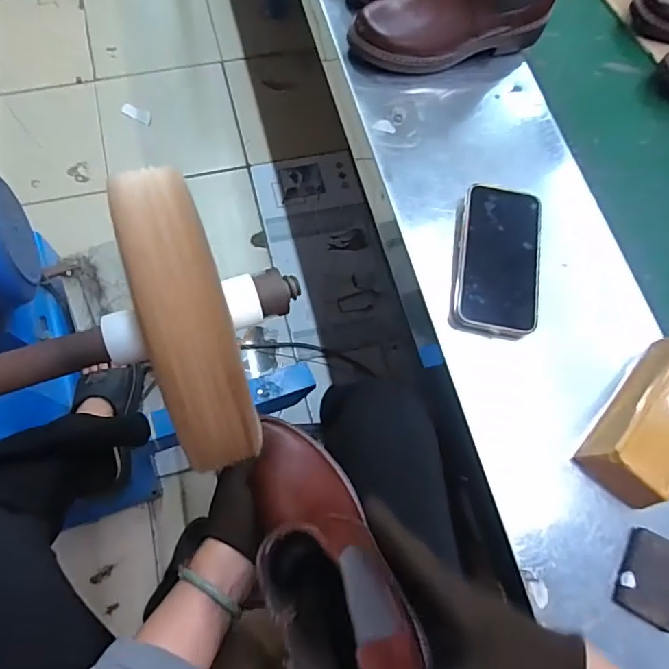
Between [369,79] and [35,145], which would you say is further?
[35,145]

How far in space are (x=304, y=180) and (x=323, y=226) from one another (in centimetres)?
16.6

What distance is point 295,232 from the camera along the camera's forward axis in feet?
4.562

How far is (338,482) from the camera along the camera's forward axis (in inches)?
18.38

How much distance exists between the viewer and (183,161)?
137.0 centimetres

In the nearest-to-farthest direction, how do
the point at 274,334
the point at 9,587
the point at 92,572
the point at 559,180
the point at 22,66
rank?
the point at 9,587, the point at 559,180, the point at 92,572, the point at 274,334, the point at 22,66

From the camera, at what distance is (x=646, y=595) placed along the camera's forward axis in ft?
1.528

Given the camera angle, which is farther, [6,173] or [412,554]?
[6,173]

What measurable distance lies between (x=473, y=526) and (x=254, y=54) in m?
1.585

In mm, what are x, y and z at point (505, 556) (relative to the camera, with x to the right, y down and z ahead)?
(146, 196, 475)

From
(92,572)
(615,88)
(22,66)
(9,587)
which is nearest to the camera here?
(9,587)

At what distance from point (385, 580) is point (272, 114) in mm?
1451

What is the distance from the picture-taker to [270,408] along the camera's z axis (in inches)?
33.05

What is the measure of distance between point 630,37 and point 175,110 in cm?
117.9

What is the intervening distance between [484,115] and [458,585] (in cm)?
52.1

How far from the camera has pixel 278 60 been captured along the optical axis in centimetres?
158.8

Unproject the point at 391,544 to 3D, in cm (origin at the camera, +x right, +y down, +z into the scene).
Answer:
(4.1, 16.5, 41.1)

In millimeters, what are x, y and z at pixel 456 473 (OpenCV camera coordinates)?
(115, 137, 521)

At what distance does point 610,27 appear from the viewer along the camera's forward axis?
0.724 m

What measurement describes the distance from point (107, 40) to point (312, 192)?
0.868m

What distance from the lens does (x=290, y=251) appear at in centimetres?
137.0

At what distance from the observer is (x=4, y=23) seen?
148.9cm

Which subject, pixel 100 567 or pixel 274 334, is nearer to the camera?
pixel 100 567
